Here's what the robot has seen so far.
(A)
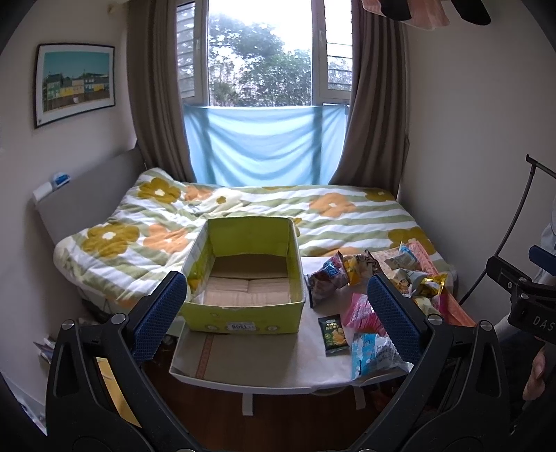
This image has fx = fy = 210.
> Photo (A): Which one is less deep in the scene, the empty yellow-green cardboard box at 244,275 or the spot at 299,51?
empty yellow-green cardboard box at 244,275
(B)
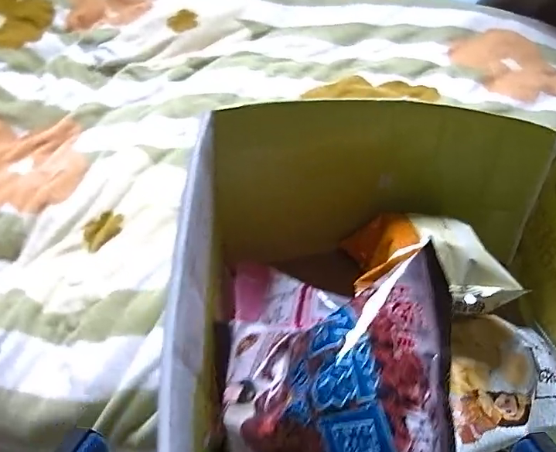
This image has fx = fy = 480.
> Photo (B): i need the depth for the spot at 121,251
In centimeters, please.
58.0
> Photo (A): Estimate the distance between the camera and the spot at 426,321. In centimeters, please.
6.7
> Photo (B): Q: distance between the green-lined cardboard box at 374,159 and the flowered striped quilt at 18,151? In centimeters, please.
61.0
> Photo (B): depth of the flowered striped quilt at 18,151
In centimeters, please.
67.5
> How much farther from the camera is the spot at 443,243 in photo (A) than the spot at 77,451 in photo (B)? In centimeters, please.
80.6
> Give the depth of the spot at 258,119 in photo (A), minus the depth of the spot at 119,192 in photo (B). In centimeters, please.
79.8
